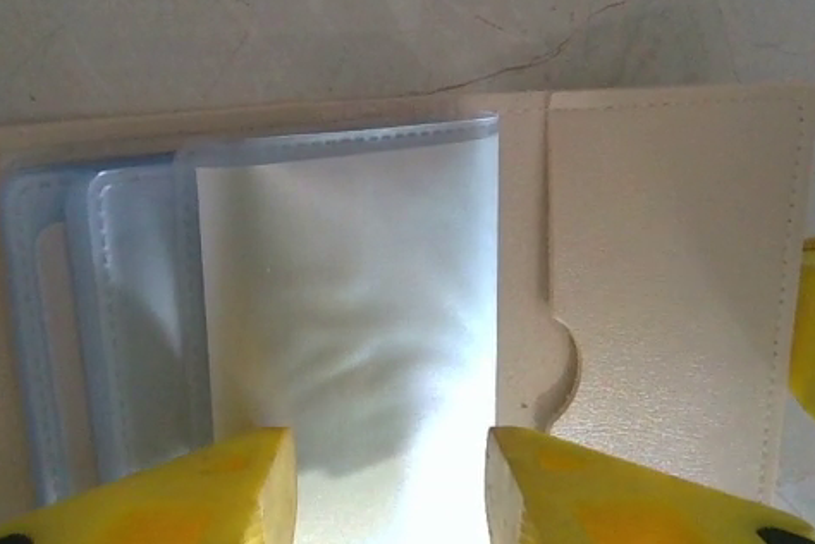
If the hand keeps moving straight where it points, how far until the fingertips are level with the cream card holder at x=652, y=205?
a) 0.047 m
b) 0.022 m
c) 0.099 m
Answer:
a
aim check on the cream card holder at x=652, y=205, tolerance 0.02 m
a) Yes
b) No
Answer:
b
